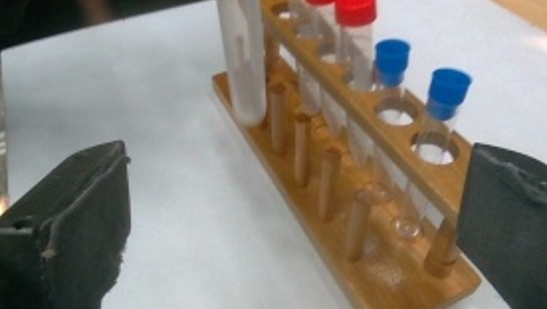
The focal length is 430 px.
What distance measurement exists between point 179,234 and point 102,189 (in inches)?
8.15

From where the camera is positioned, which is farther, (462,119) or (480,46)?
(480,46)

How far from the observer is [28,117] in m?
0.36

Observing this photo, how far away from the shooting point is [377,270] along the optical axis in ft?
0.81

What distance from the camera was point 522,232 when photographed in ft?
0.25

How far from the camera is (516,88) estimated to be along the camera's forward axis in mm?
376

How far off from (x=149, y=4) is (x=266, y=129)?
99.5 centimetres

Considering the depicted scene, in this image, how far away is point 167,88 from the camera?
0.38 meters

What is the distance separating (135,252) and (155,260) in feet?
0.05

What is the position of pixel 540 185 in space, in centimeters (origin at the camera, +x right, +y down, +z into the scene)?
(4.4, 0.5, 7.4)

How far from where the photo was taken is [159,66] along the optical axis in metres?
0.41

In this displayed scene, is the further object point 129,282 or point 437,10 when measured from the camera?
point 437,10

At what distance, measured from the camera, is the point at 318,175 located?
0.958 ft

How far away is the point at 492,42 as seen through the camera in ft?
1.38

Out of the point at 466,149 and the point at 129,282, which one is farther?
the point at 129,282

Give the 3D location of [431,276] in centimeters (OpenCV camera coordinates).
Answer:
(8.6, 6.7, 24.3)

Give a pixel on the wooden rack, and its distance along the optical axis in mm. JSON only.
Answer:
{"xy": [385, 288], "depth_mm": 238}

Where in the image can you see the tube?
(238, 26)

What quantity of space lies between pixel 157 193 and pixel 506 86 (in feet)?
1.00
